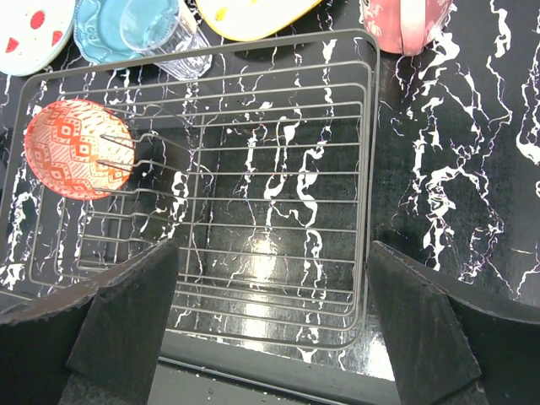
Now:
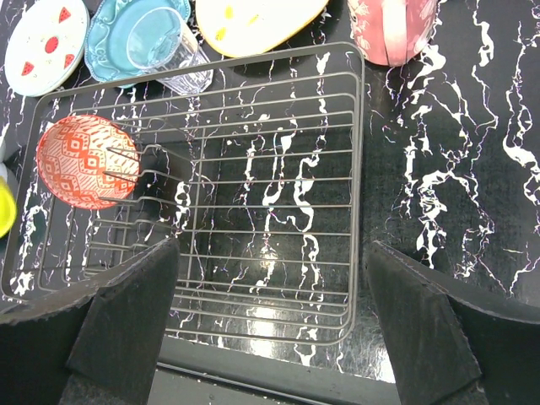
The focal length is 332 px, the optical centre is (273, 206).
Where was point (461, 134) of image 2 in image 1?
[472, 129]
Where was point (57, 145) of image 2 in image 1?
[47, 131]
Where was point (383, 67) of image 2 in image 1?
[394, 55]
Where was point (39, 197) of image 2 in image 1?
[28, 184]
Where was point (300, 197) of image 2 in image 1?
[304, 190]
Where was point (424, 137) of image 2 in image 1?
[435, 131]
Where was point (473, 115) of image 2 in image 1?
[486, 109]
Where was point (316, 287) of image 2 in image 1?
[319, 284]
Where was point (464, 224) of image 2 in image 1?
[473, 223]
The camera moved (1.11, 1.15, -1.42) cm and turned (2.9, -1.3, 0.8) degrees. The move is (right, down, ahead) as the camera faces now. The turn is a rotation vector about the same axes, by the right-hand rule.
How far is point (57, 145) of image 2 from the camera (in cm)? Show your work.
Same point in image 1: (47, 131)
Lens distortion: small
Without the rotation = (47, 131) rotated by (-2.9, 1.3, -0.8) degrees = (59, 152)
Shift in y = 152 - 145 = 7 px, too small to triangulate
Depth by eye ~ 38.3 cm
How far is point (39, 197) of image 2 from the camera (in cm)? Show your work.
Same point in image 1: (28, 184)
Lens distortion: small
Without the rotation = (28, 184) rotated by (-2.9, 1.3, -0.8) degrees = (40, 204)
Shift in y = 204 - 197 = 7 px, too small to triangulate
Depth by eye ~ 55.1 cm
